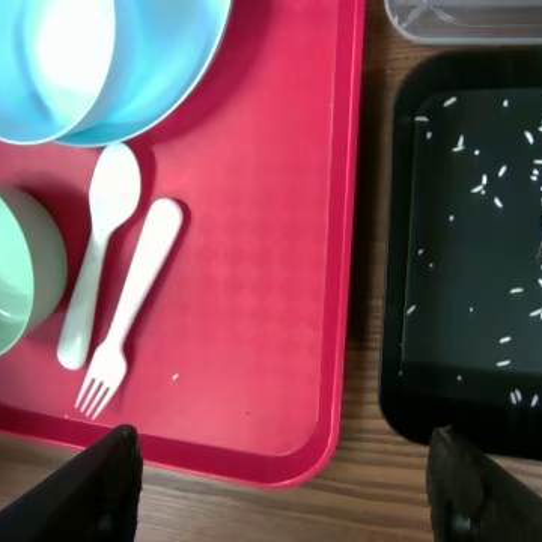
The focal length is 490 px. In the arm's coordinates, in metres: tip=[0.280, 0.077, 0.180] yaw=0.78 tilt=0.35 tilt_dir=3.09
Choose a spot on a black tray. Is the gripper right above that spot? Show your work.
Black tray: at (473, 238)
Going straight down, the gripper lands at: (363, 276)
Error right in the picture ≈ 0.056 m
Error up in the picture ≈ 0.024 m
Picture right, in the arm's axes = (cos(yaw), sin(yaw)) = (cos(0.78), sin(0.78)) = (0.711, 0.703)
Picture up, in the arm's axes = (-sin(yaw), cos(yaw)) = (-0.703, 0.711)
Move = error right · picture right + error up · picture up = 0.056 · (0.711, 0.703) + 0.024 · (-0.703, 0.711) = (0.023, 0.056) m
New position = tip + move = (0.280, 0.077) + (0.023, 0.056) = (0.303, 0.133) m
Length of the move = √(0.023² + 0.056²) = 0.061 m
Lined up (within 0.02 m)? 0.061 ≥ 0.02, so no
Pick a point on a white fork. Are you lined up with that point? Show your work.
White fork: at (164, 217)
Going straight down, the gripper lands at: (363, 276)
Error right in the picture ≈ -0.119 m
Error up in the picture ≈ 0.030 m
Picture right, in the arm's axes = (cos(yaw), sin(yaw)) = (cos(0.78), sin(0.78)) = (0.711, 0.703)
Picture up, in the arm's axes = (-sin(yaw), cos(yaw)) = (-0.703, 0.711)
Move = error right · picture right + error up · picture up = -0.119 · (0.711, 0.703) + 0.030 · (-0.703, 0.711) = (-0.106, -0.062) m
New position = tip + move = (0.280, 0.077) + (-0.106, -0.062) = (0.174, 0.015) m
Length of the move = √((-0.106)² + (-0.062)²) = 0.123 m
Lined up (within 0.02 m)? 0.123 ≥ 0.02, so no
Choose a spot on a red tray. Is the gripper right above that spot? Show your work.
Red tray: at (249, 152)
Going straight down, the gripper lands at: (363, 276)
Error right in the picture ≈ -0.067 m
Error up in the picture ≈ 0.068 m
Picture right, in the arm's axes = (cos(yaw), sin(yaw)) = (cos(0.78), sin(0.78)) = (0.711, 0.703)
Picture up, in the arm's axes = (-sin(yaw), cos(yaw)) = (-0.703, 0.711)
Move = error right · picture right + error up · picture up = -0.067 · (0.711, 0.703) + 0.068 · (-0.703, 0.711) = (-0.095, 0.001) m
New position = tip + move = (0.280, 0.077) + (-0.095, 0.001) = (0.185, 0.078) m
Length of the move = √((-0.095)² + 0.001²) = 0.095 m
Lined up (within 0.02 m)? 0.095 ≥ 0.02, so no
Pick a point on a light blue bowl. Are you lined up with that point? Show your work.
Light blue bowl: at (68, 73)
Going straight down, the gripper lands at: (363, 276)
Error right in the picture ≈ -0.180 m
Error up in the picture ≈ 0.116 m
Picture right, in the arm's axes = (cos(yaw), sin(yaw)) = (cos(0.78), sin(0.78)) = (0.711, 0.703)
Picture up, in the arm's axes = (-sin(yaw), cos(yaw)) = (-0.703, 0.711)
Move = error right · picture right + error up · picture up = -0.180 · (0.711, 0.703) + 0.116 · (-0.703, 0.711) = (-0.210, -0.044) m
New position = tip + move = (0.280, 0.077) + (-0.210, -0.044) = (0.070, 0.033) m
Length of the move = √((-0.210)² + (-0.044)²) = 0.215 m
Lined up (within 0.02 m)? 0.215 ≥ 0.02, so no
